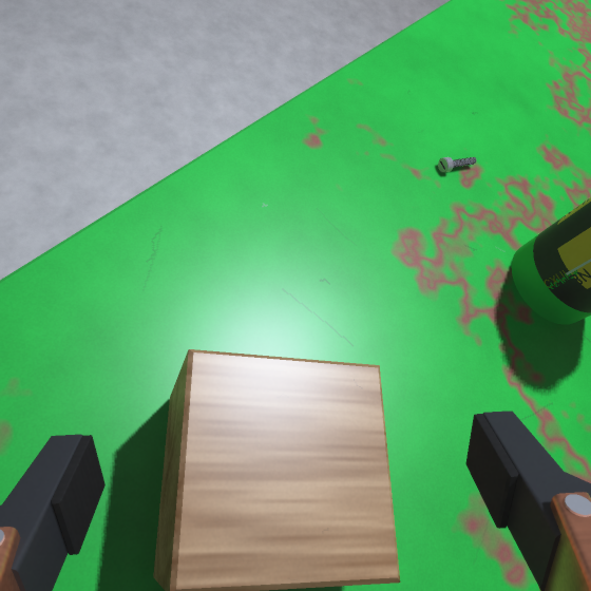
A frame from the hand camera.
The bolt at (450, 164) lies at a distance from the spot at (479, 272) of about 5.9 cm.
The segment joining the block at (274, 476) and the spot at (120, 423) has a length of 6.7 cm.
Looking through the camera, the block at (274, 476) is about 11.5 cm away.
The bolt at (450, 164) lies at roughly 25.2 cm from the camera.
Of the spot at (136, 267) and the spot at (247, 373), the one farther from the camera is the spot at (136, 267).
